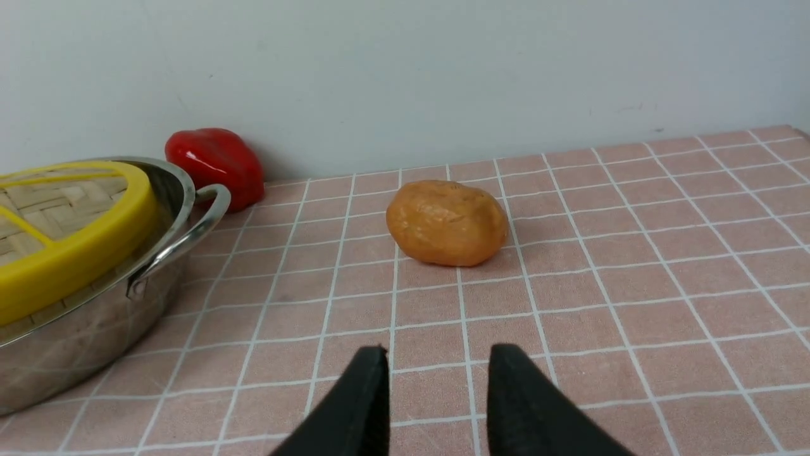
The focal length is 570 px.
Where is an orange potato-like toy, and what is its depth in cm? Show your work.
Pixel: (447, 222)
Edges: (385, 216), (508, 230)
Apparent size = sqrt((508 - 385)^2 + (230 - 216)^2) = 124 px
Real size ≈ 9.4 cm
Depth = focal length * real size / apparent size = 570 * 9.4 / 124 = 43.2 cm
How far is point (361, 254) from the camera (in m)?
0.47
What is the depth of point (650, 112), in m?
0.56
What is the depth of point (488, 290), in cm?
40.9
